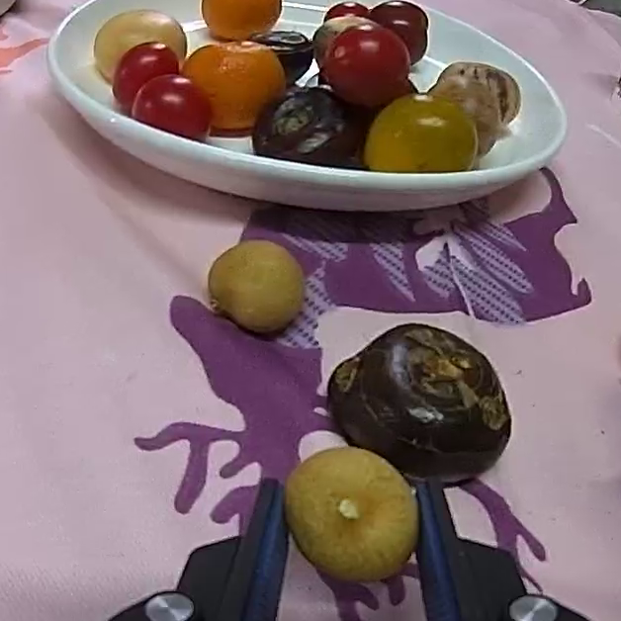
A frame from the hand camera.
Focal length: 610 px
<question>To approach the dark brown fruit at (419, 401), should a gripper at the image's centre head left or right in the picture?</question>
<answer>Right.</answer>
<question>If the small tan fruit at (256, 285) and the dark brown fruit at (419, 401) were swept rightward together in the camera's view, which of the small tan fruit at (256, 285) or the dark brown fruit at (419, 401) would be at the back, liable to be bumped from behind?</question>
<answer>The small tan fruit.</answer>
